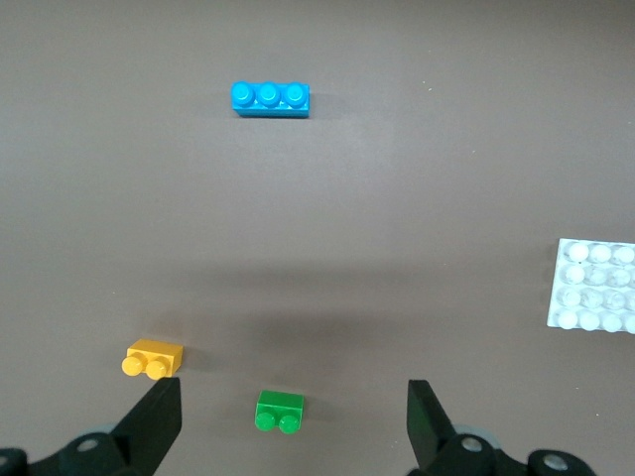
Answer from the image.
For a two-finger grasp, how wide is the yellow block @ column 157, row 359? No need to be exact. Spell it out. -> Seven centimetres.
